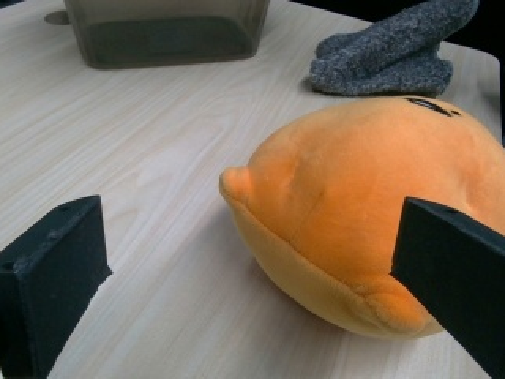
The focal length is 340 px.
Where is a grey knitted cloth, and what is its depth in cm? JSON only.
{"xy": [376, 60], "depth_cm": 34.1}
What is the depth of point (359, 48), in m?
0.33
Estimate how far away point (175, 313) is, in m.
0.19
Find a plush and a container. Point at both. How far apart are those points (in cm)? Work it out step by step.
Plush: pixel (376, 150), depth ≈ 14.5 cm
Container: pixel (134, 33), depth ≈ 33.9 cm
Gap in the image plane ≈ 20.4 cm
Depth gap = 33.9 - 14.5 = 19.4 cm
Straight-line distance = √(gap in the image plane² + depth gap²) = √(20.4² + 19.4²) = 28.2 cm
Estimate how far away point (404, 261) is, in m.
0.09
